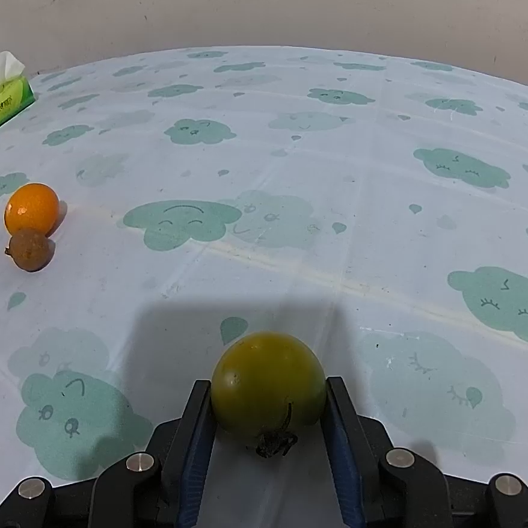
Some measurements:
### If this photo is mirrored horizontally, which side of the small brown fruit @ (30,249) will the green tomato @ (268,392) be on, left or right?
left

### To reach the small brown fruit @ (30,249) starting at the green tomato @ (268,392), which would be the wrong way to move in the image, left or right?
right

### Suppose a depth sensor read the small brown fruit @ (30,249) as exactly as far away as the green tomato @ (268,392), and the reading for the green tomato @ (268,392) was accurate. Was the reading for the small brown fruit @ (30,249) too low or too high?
too low

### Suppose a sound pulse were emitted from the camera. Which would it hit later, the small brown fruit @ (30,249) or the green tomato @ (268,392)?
the small brown fruit

